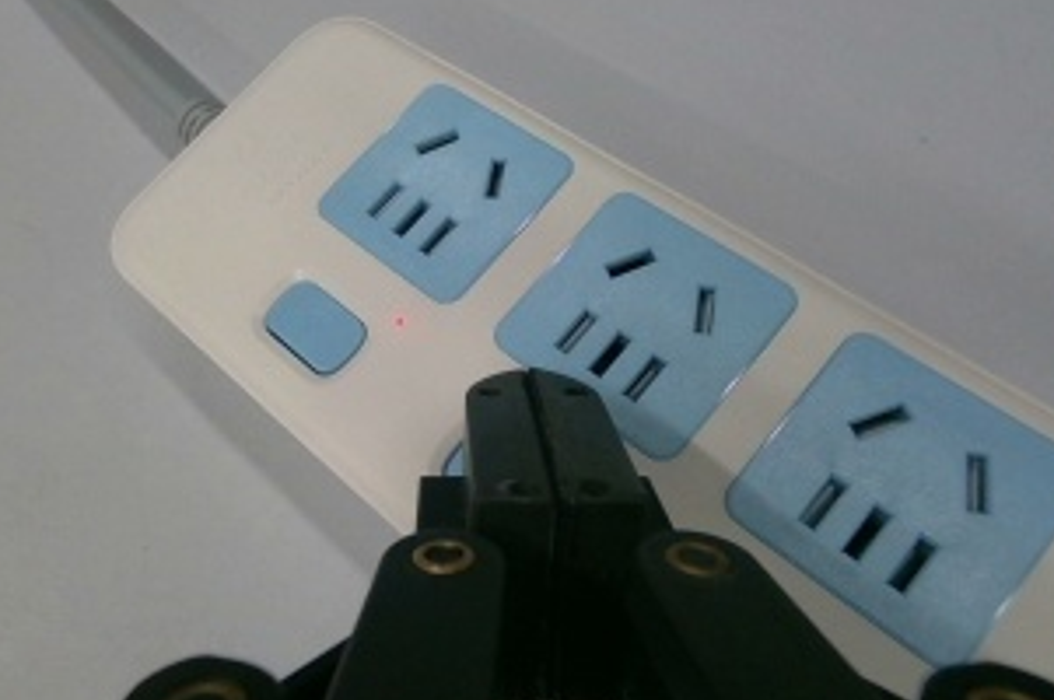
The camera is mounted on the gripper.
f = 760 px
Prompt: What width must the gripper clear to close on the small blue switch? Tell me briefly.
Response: A gripper closing on the small blue switch needs an opening of about 1.0 cm.

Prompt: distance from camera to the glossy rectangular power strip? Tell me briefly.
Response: In camera coordinates, the glossy rectangular power strip has a depth of 12.9 cm.

